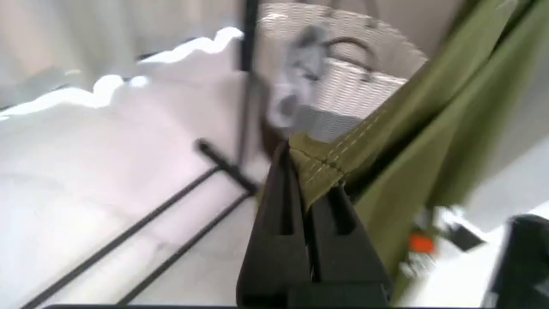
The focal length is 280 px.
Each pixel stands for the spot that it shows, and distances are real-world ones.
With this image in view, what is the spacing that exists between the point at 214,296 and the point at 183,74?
0.922 m

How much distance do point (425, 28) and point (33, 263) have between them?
154.9 centimetres

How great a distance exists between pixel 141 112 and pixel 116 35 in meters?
0.281

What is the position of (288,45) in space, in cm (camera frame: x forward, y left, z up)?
(57.6, -2.9, 22.6)

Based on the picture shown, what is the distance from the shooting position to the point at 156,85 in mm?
1157

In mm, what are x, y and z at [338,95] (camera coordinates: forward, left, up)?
(694, -157, 148)

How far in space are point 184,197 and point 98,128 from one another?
42.5 centimetres

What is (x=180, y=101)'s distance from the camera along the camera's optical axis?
112.5 cm

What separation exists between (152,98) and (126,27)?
26.1 centimetres

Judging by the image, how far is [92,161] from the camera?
0.892 meters

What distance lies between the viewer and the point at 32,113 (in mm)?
965

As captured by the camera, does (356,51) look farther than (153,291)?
Yes

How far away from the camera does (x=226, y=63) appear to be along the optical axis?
1.329 m

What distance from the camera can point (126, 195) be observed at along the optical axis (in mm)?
842

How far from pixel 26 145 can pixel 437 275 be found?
1.355m

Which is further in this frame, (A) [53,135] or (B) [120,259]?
(A) [53,135]

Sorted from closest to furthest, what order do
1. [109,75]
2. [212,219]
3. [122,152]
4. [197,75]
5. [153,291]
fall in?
1. [153,291]
2. [212,219]
3. [122,152]
4. [109,75]
5. [197,75]

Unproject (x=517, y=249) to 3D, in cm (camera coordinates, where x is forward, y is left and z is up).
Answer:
(40.2, -35.0, -13.5)

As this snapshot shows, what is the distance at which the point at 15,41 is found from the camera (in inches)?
33.22

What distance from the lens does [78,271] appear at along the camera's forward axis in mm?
689

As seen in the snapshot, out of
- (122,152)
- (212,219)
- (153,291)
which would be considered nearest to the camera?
(153,291)

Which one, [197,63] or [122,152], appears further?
[197,63]

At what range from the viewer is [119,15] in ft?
3.086
